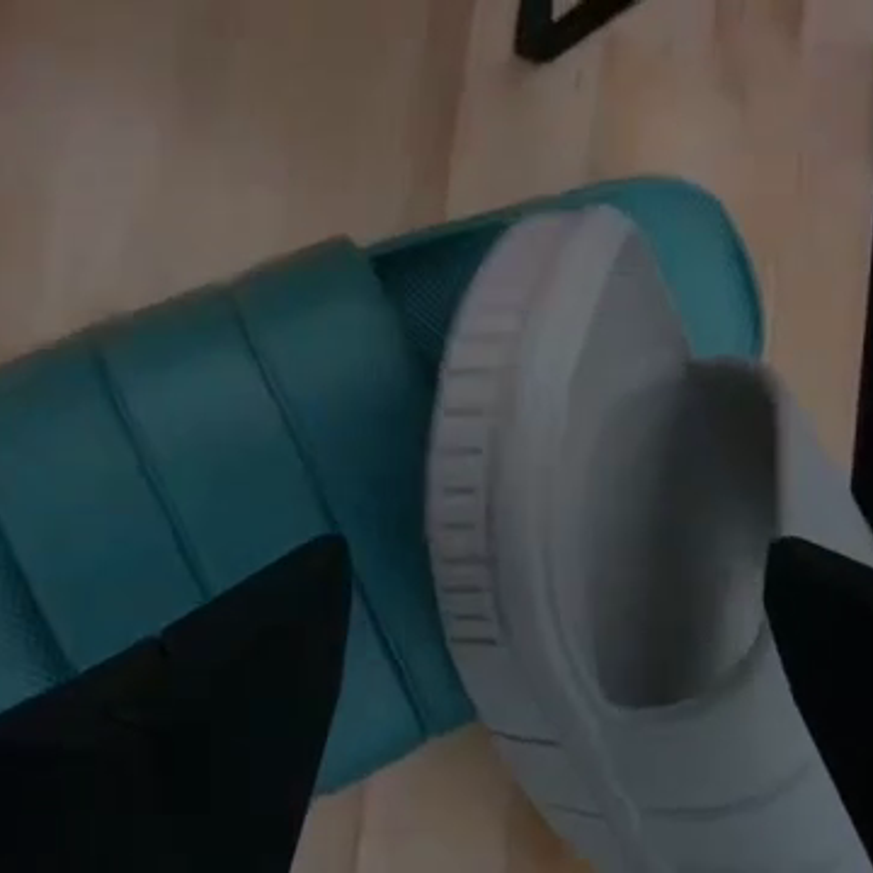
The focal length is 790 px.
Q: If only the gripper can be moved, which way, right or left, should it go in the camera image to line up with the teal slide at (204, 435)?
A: left
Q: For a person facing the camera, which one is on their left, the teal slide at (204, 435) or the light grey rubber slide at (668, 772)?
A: the light grey rubber slide
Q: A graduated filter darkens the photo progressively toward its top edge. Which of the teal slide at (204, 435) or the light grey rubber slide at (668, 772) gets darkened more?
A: the teal slide
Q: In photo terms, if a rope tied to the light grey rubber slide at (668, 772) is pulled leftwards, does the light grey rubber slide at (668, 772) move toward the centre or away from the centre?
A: toward the centre
